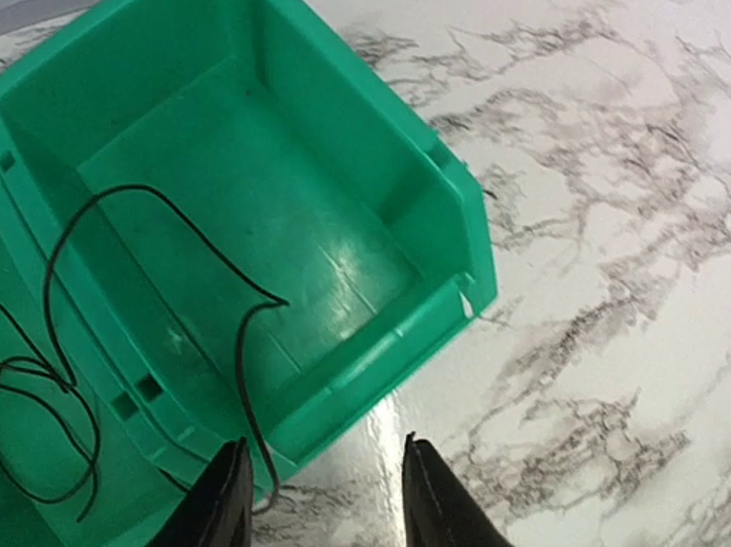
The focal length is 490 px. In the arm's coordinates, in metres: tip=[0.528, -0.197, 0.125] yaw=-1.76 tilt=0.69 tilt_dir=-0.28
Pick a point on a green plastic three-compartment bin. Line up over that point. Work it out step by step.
Green plastic three-compartment bin: pixel (202, 88)
Spot straight below the gripper: (314, 412)
Offset right in the image: about -0.052 m
Offset up in the image: about 0.146 m
Image right, in the arm's axes = (cos(yaw), sin(yaw)) = (cos(-1.76), sin(-1.76)) = (-0.188, -0.982)
Image up, in the arm's axes = (-sin(yaw), cos(yaw)) = (0.982, -0.188)
Move = offset right * image right + offset up * image up = -0.052 * (-0.188, -0.982) + 0.146 * (0.982, -0.188) = (0.153, 0.024) m
Goal = tip + move = (0.528, -0.197) + (0.153, 0.024) = (0.681, -0.173) m
Length of the move = sqrt(0.153^2 + 0.024^2) = 0.155 m
Lined up before moving (within 0.02 m)? 0.155 >= 0.02, so no
